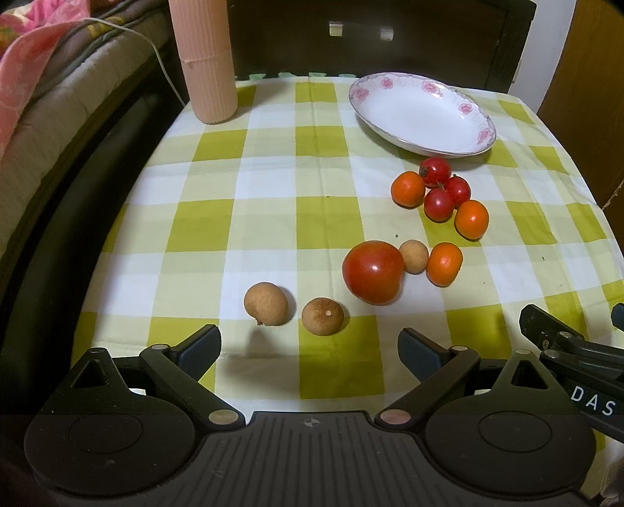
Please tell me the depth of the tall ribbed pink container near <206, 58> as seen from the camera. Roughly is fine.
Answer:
23 cm
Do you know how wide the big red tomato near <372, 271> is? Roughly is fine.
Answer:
4 cm
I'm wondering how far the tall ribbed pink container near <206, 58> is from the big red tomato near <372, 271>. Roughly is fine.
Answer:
27 cm
